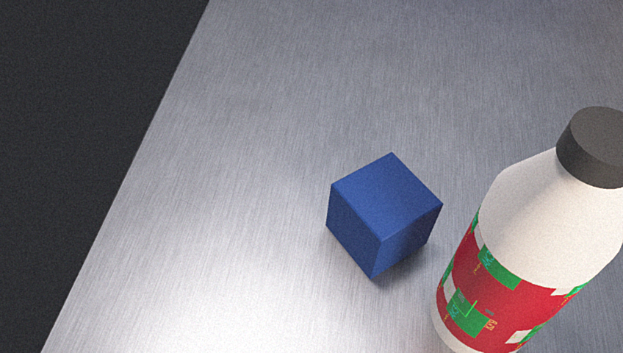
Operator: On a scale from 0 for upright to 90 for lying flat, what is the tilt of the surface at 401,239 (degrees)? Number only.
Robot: 0
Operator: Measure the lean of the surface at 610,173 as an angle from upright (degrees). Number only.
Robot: 0
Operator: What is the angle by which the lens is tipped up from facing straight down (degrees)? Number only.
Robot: 38
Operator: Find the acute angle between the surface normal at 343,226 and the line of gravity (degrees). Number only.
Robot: 90
